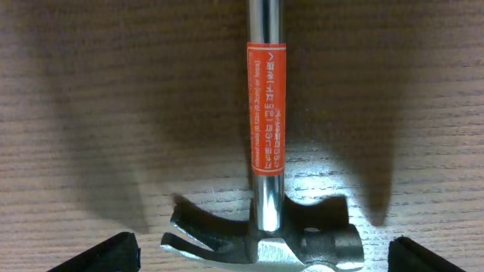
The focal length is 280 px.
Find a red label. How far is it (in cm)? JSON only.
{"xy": [266, 56], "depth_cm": 6.7}
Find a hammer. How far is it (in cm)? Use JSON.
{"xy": [288, 240], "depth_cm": 8.9}
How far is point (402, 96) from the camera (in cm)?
8.2
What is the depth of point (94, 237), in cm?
10.6
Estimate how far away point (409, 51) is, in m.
0.077
